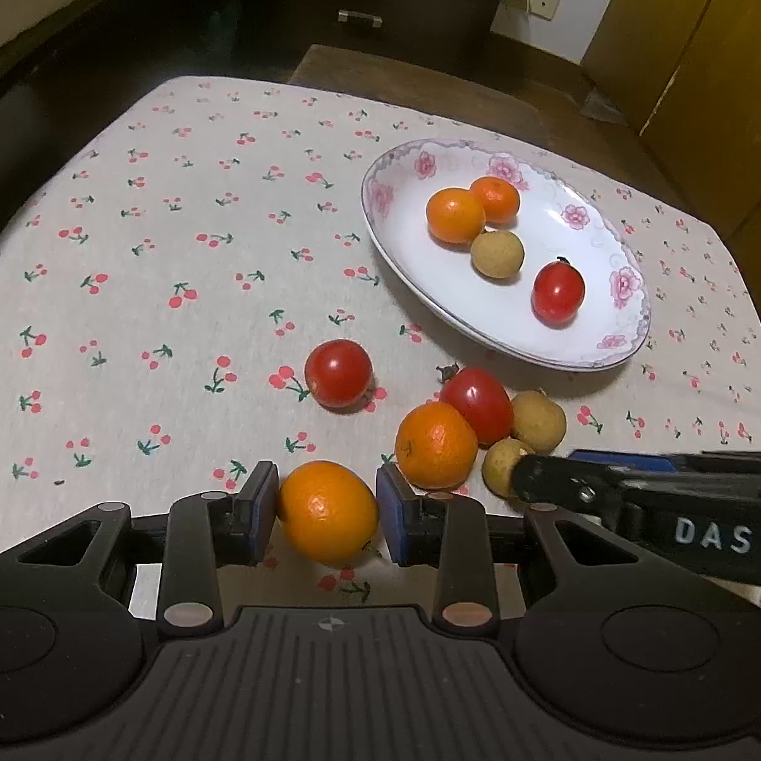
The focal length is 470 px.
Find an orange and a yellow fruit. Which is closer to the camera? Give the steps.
Orange: at (326, 511), depth ≈ 13.7 cm
Yellow fruit: at (540, 423), depth ≈ 19.8 cm
Depths: 13.7 < 19.8
Closer to the camera: orange
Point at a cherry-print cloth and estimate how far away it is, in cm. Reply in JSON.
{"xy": [122, 351], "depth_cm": 20.2}
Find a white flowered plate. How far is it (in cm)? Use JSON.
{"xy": [558, 223], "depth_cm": 29.9}
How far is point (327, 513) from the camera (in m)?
0.137
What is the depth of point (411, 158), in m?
0.281
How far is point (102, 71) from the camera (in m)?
0.366
